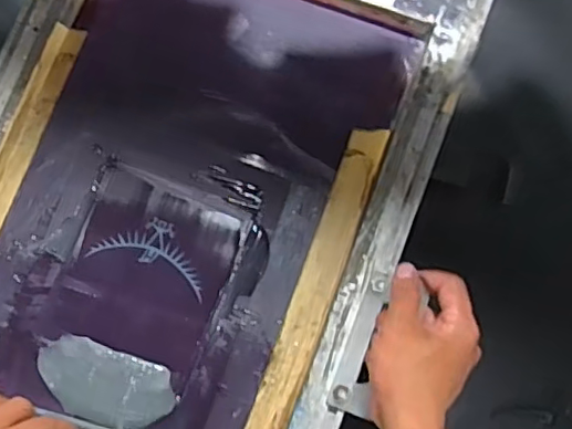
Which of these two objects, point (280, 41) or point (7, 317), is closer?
point (7, 317)

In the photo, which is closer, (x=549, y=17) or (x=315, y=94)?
(x=315, y=94)

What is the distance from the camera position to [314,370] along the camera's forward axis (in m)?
0.548

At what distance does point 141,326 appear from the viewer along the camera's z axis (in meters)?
0.559

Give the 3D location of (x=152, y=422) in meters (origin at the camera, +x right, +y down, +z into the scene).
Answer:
(-0.117, 0.182, 0.542)

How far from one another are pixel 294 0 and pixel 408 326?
1.088 feet

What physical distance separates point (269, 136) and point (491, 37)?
10.53 inches

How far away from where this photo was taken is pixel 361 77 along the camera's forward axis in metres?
0.632

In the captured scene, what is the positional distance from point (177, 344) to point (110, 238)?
114 mm

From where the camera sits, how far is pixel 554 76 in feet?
2.336

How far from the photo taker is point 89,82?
0.593 meters

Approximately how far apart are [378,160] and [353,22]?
13.7 cm

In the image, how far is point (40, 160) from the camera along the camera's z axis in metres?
0.576

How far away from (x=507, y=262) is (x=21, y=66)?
485 mm

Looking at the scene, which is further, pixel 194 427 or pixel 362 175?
pixel 362 175

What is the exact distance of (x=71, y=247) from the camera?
22.22 inches

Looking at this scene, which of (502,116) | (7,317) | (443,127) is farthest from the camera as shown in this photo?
(502,116)

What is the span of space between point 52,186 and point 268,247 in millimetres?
206

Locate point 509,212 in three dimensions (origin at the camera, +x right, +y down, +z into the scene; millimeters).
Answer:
(205, 0, 660)

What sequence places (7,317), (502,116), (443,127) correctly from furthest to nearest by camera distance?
(502,116)
(443,127)
(7,317)

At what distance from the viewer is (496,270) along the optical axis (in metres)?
0.646

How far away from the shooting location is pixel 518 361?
62.1cm

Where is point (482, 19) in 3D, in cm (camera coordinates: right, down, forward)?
(17.0, -17.3, 63.2)
